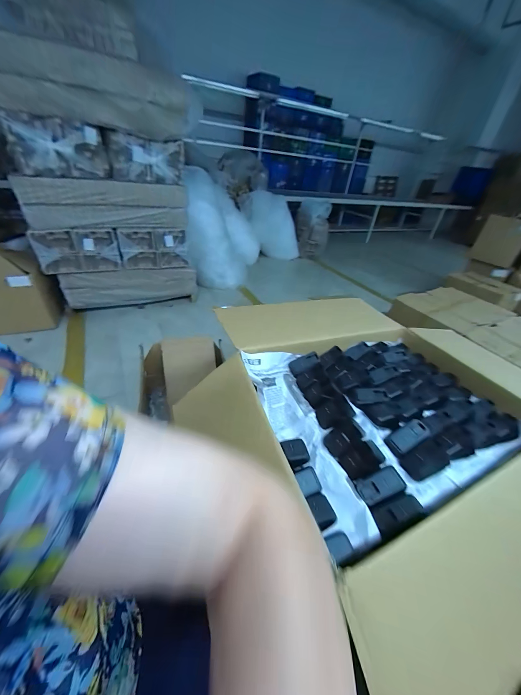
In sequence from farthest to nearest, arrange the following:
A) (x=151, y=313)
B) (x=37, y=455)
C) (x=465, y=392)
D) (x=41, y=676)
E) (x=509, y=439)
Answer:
(x=151, y=313)
(x=465, y=392)
(x=509, y=439)
(x=41, y=676)
(x=37, y=455)

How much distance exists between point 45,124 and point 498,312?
2.789m

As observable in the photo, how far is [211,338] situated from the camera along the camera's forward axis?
122.9 cm

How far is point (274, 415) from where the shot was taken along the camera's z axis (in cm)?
47.8

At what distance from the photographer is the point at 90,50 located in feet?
4.022

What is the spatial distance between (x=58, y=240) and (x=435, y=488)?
6.885 ft

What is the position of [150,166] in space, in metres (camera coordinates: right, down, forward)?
(-0.673, -1.101, 1.555)

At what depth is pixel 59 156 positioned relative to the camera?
4.363 ft

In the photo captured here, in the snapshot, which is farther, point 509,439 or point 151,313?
point 151,313

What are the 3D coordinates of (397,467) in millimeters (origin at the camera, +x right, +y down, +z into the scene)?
(220, 192, 409)

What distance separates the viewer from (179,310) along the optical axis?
2233 mm

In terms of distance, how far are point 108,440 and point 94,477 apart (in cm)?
2.0

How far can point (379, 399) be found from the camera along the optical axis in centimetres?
49.0

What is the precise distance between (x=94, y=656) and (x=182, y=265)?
208.0 centimetres

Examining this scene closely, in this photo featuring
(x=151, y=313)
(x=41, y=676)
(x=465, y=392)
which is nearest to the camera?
(x=41, y=676)

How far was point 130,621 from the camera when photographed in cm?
28.9

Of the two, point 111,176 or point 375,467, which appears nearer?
point 375,467

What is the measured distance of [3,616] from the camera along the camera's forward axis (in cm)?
12.5

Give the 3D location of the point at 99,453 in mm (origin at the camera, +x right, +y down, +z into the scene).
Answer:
(-89, 58, 141)

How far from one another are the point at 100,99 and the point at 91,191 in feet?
1.435

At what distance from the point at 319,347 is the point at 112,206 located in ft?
5.635

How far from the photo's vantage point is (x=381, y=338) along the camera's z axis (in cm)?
67.8

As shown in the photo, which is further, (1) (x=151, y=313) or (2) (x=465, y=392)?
(1) (x=151, y=313)
